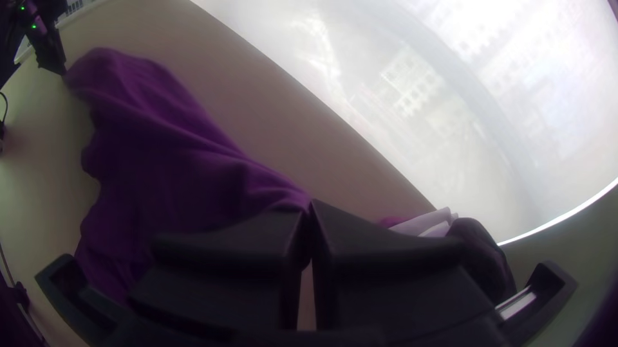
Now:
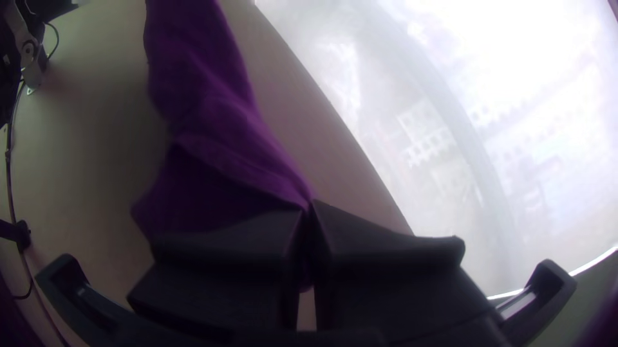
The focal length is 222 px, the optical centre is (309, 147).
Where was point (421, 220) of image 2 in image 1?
[427, 168]
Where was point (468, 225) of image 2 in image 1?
[475, 161]
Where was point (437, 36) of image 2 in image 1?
out of view
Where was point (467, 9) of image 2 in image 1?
out of view
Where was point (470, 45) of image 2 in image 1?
out of view
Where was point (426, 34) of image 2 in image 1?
out of view
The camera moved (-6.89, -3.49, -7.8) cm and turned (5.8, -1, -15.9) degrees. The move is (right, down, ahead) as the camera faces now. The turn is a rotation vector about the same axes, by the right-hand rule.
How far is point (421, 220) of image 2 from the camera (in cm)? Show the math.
Same point in image 1: (427, 168)
Lens distortion: too large to triangulate
Depth by eye ≈ 65.0 cm
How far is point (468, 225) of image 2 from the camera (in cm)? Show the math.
Same point in image 1: (475, 161)
Lens distortion: too large to triangulate
Depth by eye ≈ 53.9 cm
